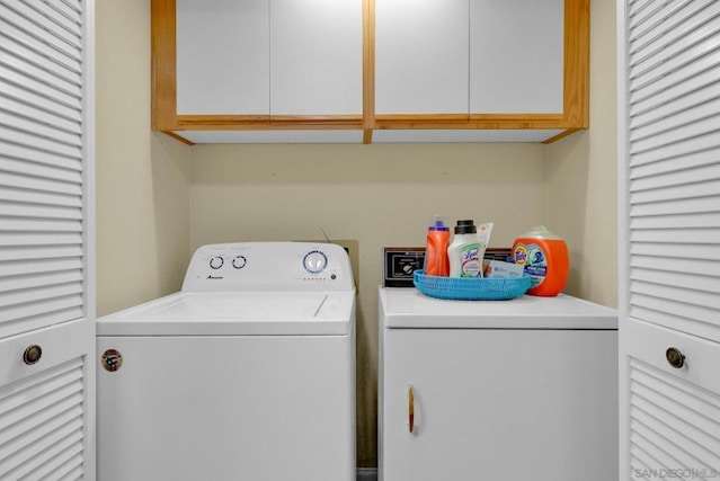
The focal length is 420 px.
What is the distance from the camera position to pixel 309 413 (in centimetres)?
103

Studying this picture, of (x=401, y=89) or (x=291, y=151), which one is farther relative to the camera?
(x=291, y=151)

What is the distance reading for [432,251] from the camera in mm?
1497

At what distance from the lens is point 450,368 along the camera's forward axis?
3.62ft

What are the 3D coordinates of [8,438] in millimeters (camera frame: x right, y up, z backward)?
(-666, -376, -795)

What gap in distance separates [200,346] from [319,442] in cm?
38

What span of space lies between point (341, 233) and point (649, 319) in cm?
125

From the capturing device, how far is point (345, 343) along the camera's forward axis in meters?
1.04

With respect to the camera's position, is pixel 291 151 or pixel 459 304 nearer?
pixel 459 304

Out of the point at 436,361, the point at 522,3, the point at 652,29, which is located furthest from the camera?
the point at 522,3

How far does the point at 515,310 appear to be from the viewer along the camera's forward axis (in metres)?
1.18

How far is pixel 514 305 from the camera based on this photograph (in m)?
1.25

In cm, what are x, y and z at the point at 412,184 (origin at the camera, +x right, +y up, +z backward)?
(24, 25, -190)

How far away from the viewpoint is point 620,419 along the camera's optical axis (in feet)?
3.18

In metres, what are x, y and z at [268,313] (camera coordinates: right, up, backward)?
(-0.25, -0.20, -1.15)

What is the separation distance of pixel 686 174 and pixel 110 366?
134 centimetres

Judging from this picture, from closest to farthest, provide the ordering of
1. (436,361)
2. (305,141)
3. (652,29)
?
1. (652,29)
2. (436,361)
3. (305,141)

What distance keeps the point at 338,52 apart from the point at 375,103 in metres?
0.23

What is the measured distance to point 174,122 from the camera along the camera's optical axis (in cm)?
155

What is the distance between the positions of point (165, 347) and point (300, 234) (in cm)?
93

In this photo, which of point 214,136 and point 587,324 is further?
point 214,136

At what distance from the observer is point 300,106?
1535 millimetres

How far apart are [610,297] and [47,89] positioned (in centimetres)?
164
